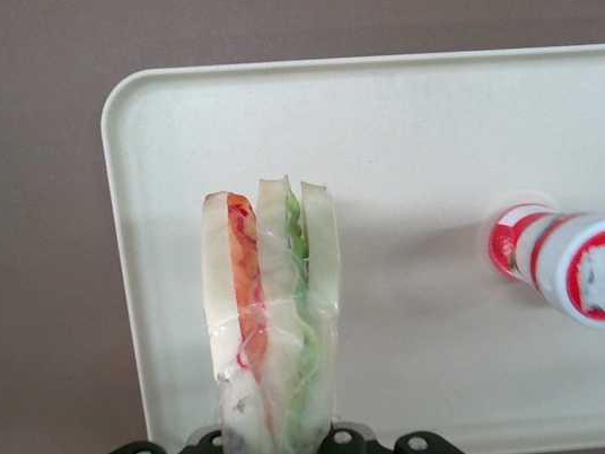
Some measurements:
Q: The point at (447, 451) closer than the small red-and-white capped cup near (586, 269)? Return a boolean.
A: true
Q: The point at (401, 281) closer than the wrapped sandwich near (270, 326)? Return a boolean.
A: false
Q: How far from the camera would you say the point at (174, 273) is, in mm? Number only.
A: 279
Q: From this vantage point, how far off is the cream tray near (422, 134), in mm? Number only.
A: 269
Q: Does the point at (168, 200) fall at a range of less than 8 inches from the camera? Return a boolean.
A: false
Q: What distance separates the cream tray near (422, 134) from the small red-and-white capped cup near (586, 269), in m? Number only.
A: 0.118
